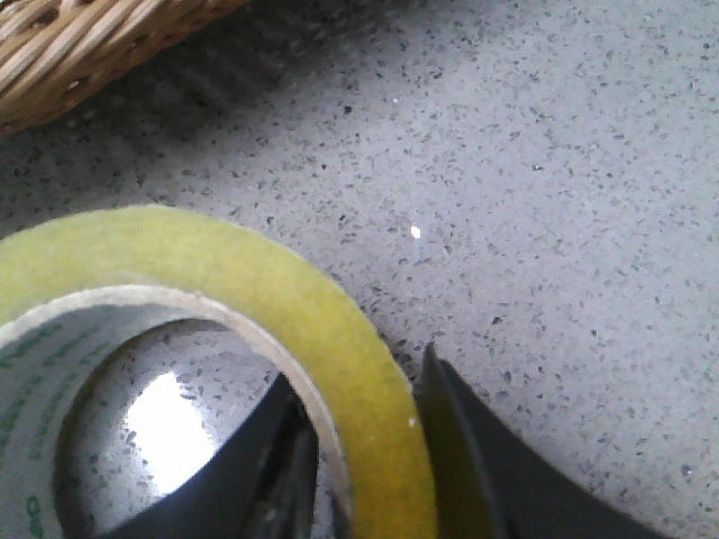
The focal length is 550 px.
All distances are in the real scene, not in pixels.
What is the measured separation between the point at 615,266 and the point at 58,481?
0.17 metres

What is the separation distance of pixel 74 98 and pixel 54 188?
0.03 meters

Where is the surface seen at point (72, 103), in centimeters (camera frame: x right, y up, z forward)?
(-8.0, 4.3, 15.8)

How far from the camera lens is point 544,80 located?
0.19 meters

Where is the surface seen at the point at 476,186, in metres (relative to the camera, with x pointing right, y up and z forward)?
(0.039, 0.022, 0.179)

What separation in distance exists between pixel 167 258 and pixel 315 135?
89 millimetres

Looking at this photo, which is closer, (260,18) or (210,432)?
(210,432)

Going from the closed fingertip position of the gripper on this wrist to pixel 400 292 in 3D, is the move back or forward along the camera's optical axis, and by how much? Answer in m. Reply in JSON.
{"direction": "forward", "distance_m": 0.051}

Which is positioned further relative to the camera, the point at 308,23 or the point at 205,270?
the point at 308,23

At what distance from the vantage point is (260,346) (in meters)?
0.10

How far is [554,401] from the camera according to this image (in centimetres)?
16.3

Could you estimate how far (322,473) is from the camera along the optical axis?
11.0 cm

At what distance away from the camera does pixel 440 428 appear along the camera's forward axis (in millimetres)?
95

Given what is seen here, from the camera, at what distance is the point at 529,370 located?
165mm

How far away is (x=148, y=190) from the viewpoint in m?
0.17

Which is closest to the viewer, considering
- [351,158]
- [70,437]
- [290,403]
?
[290,403]

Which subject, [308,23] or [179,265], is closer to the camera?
[179,265]

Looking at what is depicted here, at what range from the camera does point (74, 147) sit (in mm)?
170

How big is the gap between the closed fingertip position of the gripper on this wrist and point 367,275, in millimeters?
58

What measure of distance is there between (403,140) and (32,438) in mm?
131

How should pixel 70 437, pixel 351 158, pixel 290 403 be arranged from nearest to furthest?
pixel 290 403 < pixel 70 437 < pixel 351 158

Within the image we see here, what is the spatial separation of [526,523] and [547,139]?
5.83 inches

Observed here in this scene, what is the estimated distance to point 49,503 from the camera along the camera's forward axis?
14.0 centimetres

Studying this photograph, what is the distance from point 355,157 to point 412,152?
0.02m

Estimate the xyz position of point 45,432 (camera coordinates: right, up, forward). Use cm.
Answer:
(-7.5, -4.3, 13.5)

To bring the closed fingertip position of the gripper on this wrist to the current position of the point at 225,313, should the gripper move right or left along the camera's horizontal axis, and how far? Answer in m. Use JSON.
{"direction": "left", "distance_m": 0.026}

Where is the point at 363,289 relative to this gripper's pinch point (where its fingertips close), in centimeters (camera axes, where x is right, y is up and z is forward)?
(-0.1, 2.2, 5.0)
